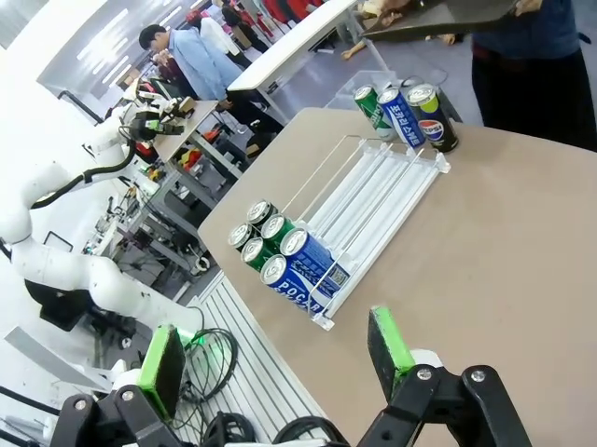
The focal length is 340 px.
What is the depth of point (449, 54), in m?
2.319
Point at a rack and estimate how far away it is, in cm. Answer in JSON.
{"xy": [361, 207], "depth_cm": 67.8}
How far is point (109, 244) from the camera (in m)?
2.405
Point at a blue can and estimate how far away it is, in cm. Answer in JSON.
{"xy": [278, 277], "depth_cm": 50.6}
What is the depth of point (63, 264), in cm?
79.8
